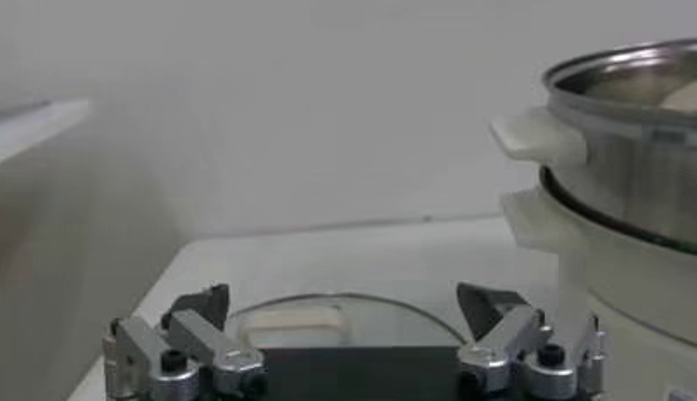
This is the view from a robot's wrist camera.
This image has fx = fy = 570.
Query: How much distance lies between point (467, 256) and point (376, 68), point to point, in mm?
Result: roughly 244 millimeters
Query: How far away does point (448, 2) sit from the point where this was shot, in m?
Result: roughly 0.648 meters
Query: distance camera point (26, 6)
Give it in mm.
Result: roughly 665 millimeters
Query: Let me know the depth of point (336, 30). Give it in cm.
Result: roughly 66.4 centimeters
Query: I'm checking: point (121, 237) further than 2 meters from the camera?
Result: nope
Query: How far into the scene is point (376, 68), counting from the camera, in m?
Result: roughly 0.679 meters
